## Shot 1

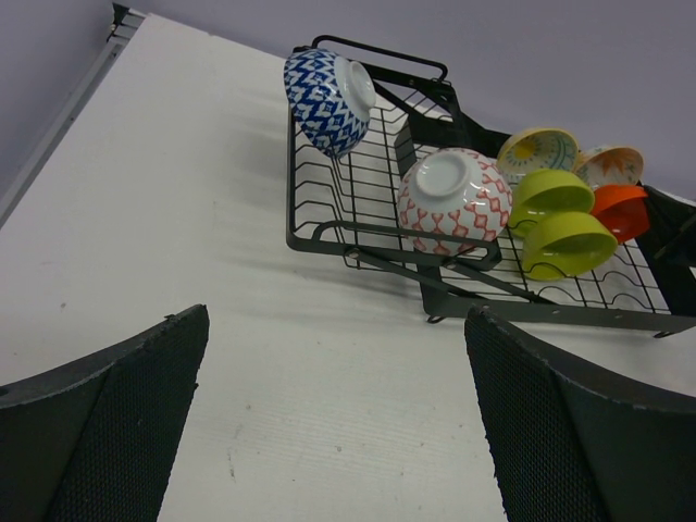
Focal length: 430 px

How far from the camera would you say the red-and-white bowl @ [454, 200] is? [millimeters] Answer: 382 mm
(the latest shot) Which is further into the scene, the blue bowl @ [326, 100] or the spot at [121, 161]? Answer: the spot at [121, 161]
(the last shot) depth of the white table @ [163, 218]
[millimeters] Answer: 453 mm
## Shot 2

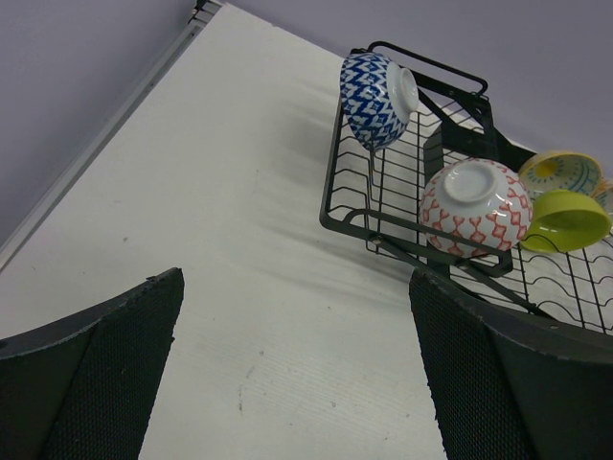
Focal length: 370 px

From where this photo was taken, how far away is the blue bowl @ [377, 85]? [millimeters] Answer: 391 mm
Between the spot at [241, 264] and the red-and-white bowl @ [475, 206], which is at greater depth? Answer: the spot at [241, 264]
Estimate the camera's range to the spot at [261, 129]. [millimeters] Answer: 525 mm
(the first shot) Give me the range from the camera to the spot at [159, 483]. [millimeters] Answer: 113 mm
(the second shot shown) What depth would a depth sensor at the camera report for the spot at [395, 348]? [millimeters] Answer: 434 mm
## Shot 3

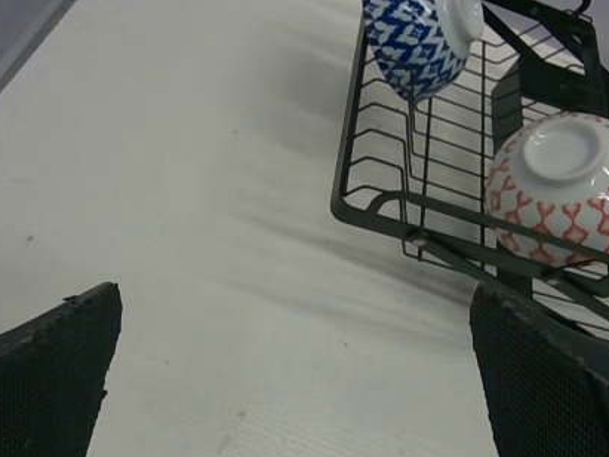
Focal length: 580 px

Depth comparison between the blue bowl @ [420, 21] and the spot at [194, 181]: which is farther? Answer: the spot at [194, 181]
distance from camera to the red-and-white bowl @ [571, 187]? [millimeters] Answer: 357 mm
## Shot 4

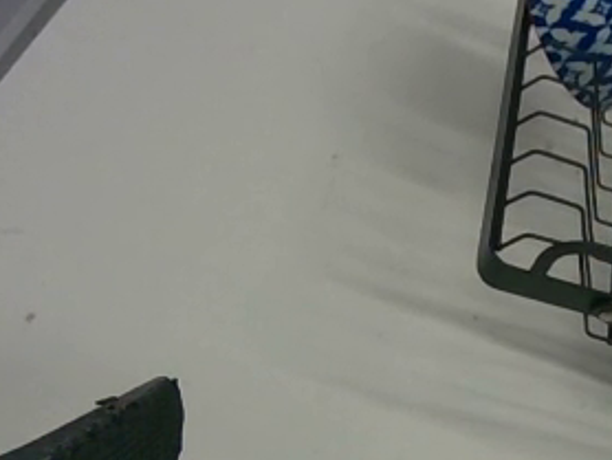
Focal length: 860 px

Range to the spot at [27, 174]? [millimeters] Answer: 482 mm
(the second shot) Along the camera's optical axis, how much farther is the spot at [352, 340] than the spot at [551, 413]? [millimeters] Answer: 361 mm
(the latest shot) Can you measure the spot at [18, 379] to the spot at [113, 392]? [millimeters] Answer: 42 mm
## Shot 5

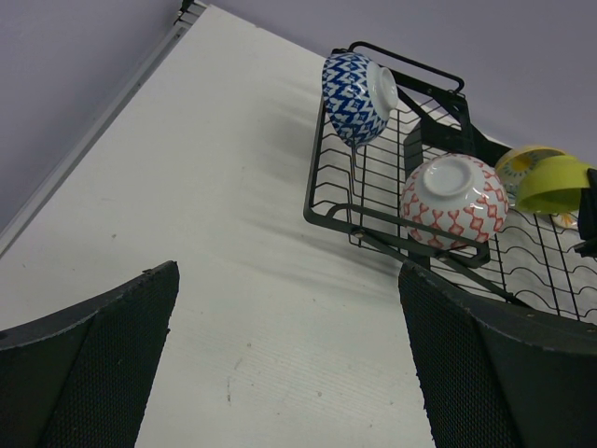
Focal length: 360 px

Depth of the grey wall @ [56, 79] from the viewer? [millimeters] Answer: 427 mm
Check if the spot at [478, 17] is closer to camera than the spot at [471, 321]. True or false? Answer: false
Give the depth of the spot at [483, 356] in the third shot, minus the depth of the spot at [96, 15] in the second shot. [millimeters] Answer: -277 mm
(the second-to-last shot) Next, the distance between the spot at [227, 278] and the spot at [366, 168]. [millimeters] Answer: 107 mm
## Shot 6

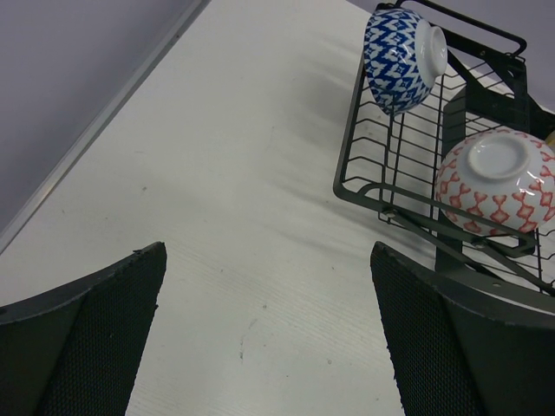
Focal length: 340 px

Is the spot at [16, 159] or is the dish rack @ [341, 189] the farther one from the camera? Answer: the spot at [16, 159]
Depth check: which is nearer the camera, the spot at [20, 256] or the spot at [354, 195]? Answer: the spot at [354, 195]
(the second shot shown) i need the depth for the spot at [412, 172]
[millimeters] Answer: 568 mm
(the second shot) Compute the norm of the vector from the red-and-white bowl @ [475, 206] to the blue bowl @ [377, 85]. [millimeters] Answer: 160 mm
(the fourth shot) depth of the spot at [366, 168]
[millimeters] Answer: 508 mm
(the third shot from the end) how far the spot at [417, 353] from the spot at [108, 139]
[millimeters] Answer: 204 mm
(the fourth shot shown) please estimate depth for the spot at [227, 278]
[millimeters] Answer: 462 mm
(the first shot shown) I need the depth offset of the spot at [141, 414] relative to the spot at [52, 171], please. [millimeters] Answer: -336 mm
